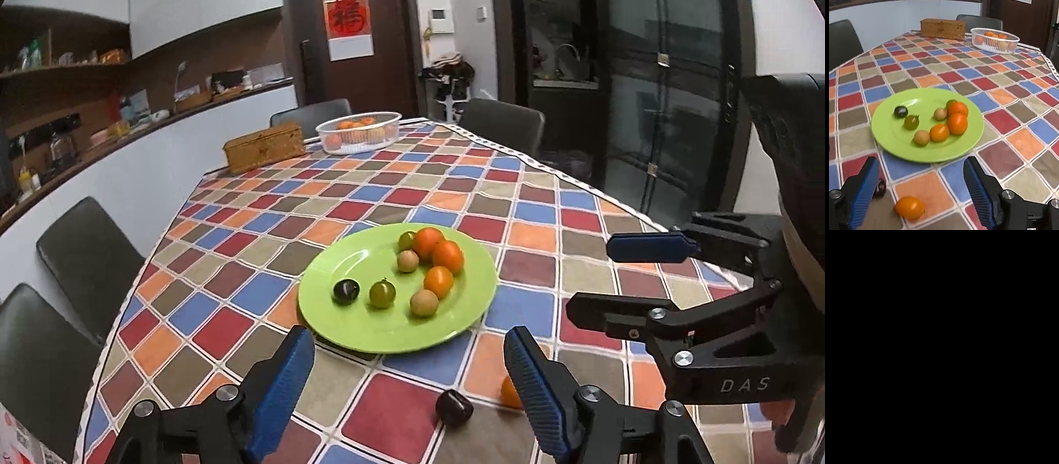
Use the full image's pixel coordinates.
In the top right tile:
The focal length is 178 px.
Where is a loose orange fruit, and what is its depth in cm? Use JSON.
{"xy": [910, 207], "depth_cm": 19.4}
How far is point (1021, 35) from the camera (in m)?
1.952
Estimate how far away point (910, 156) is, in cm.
27.1
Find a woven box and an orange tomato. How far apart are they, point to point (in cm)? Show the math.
Woven box: at (942, 29), depth ≈ 91.4 cm
Orange tomato: at (939, 132), depth ≈ 30.2 cm
Gap across the image ≈ 50.6 cm
Depth gap = 91.4 - 30.2 = 61.2 cm
Total distance = sqrt(gap across the image^2 + depth gap^2) = sqrt(50.6^2 + 61.2^2) = 79.4 cm
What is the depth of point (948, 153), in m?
0.275
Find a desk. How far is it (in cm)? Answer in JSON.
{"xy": [1028, 75], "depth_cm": 57.0}
